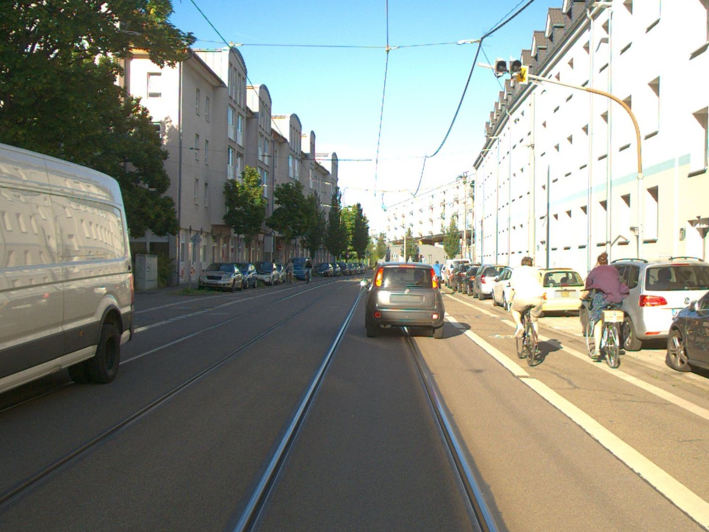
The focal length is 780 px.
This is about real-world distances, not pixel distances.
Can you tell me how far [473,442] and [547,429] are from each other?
97 centimetres

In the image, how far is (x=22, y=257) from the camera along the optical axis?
7.50 meters

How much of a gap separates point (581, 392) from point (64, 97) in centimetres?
1373

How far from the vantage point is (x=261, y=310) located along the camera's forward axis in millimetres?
25315

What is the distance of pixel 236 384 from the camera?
9806 millimetres

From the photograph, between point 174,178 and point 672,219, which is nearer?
point 672,219

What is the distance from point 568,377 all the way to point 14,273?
23.9 ft

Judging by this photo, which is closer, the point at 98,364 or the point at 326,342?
the point at 98,364

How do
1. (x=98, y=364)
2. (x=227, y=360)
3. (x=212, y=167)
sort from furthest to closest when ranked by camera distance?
(x=212, y=167) > (x=227, y=360) > (x=98, y=364)

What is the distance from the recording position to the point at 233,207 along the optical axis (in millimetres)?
51990

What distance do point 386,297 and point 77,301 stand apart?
7752 mm

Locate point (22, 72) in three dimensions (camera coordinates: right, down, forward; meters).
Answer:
(-7.10, -3.95, 17.02)

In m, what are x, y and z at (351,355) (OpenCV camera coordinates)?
(-0.05, 1.43, 12.96)

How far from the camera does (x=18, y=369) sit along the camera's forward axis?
7271 mm

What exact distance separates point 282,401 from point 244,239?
5635 centimetres

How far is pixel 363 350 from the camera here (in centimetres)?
1361

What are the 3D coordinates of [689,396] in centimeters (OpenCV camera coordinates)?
(424, 157, 961)

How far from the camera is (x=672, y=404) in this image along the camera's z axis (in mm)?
8978

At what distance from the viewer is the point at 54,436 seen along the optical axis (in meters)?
7.06

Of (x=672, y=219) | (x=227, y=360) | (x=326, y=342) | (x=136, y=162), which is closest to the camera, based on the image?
(x=227, y=360)

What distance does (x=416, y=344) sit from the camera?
14.6 meters

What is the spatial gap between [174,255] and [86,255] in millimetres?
36771
